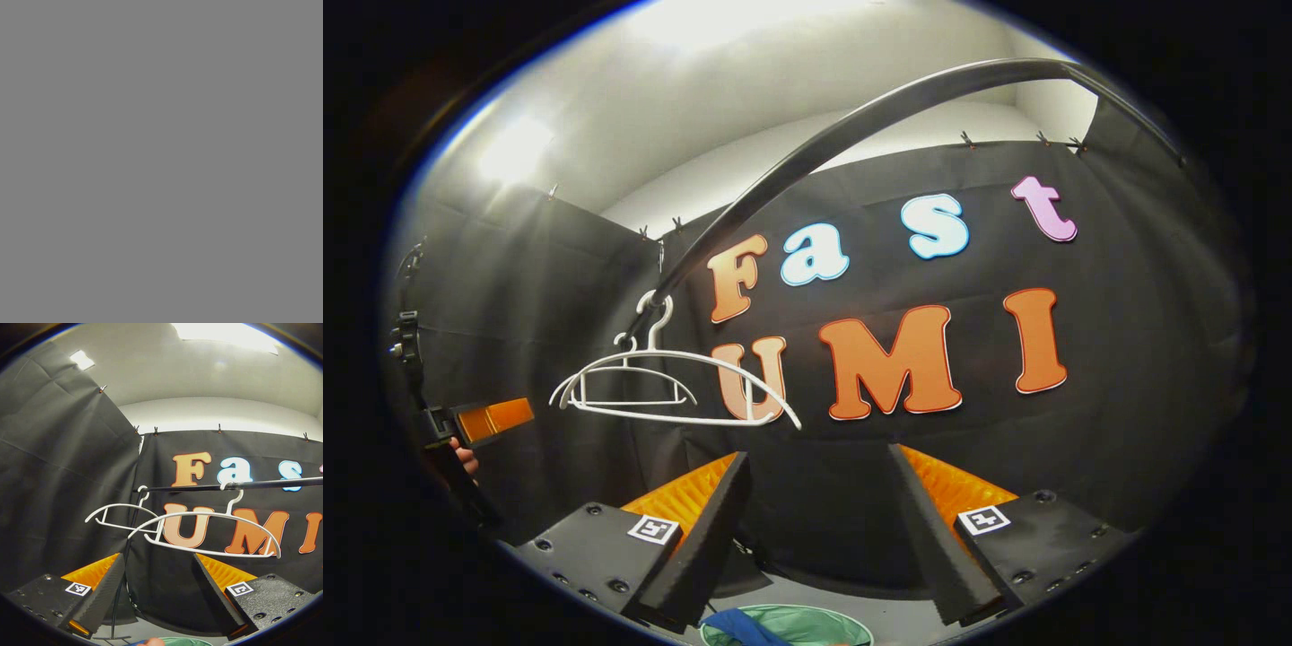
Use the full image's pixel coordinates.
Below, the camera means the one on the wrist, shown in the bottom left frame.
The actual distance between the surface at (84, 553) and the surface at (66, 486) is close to 26.9 cm.
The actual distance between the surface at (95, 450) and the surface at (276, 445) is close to 84.1 cm.
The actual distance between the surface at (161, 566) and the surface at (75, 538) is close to 38.2 cm.
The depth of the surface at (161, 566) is 53.8 cm.
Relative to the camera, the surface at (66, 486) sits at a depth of 37.6 cm.
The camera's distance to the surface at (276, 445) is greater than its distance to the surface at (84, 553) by 13.4 cm.
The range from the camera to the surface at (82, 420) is 41.1 cm.
